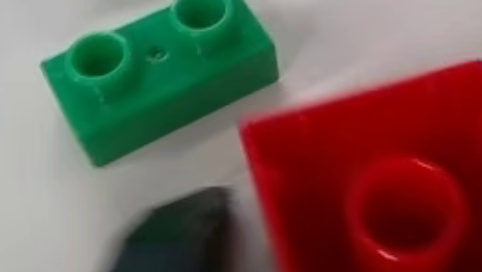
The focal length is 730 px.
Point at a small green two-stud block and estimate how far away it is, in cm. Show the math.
Pixel: (159, 69)
Edges: (66, 115), (257, 22)
Apparent span = sqrt((257 - 66)**2 + (115 - 22)**2) = 212 px
True span ~ 3.1 cm
Depth = focal length * true span / apparent span = 730 * 3.1 / 212 = 10.7 cm
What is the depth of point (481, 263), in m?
0.091
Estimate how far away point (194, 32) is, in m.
0.103
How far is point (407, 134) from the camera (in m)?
0.094
